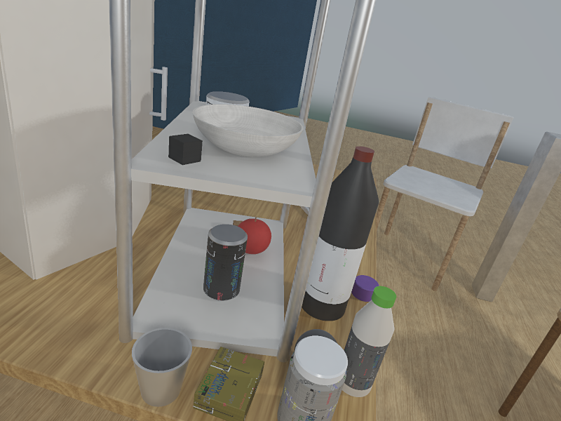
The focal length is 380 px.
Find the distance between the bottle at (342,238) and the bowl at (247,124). 25.0 cm
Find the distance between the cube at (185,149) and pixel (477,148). 190.6 cm
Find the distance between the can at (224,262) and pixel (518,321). 177.5 cm
